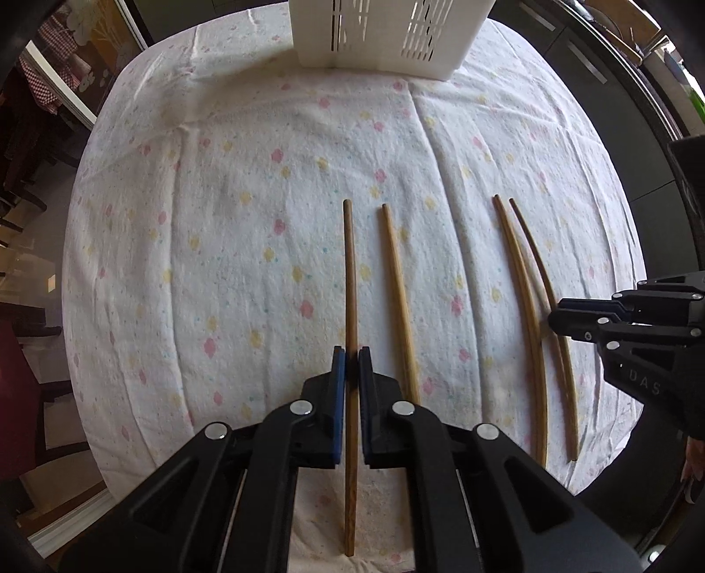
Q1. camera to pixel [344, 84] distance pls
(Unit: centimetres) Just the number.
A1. 16.5

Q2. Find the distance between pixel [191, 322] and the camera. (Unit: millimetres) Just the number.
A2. 138

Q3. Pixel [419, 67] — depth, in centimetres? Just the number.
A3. 16.0

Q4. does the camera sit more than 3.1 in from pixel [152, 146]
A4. yes

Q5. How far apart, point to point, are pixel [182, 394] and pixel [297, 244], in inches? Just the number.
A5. 4.5

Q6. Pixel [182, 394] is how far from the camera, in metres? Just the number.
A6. 0.132

